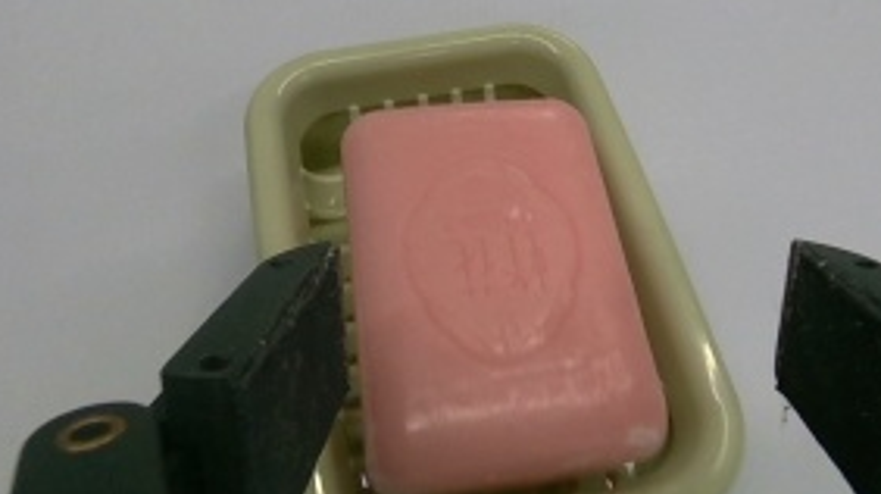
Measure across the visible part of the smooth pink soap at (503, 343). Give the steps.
Real size ≈ 7.8 cm
Opposite edges: (470, 104), (523, 484)
Apparent size = √((523 - 470)² + (484 - 104)²) = 384 px
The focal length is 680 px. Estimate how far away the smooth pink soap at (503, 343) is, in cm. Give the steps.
Distance from the camera = focal length × real size / apparent size = 680 × 7.8 / 384 = 13.8 cm
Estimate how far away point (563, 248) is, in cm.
13.1
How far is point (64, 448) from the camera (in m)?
0.064
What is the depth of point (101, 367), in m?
0.157
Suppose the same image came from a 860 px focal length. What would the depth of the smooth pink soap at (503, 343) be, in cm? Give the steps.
Distance from the camera = focal length × real size / apparent size = 860 × 7.8 / 384 = 17.5 cm
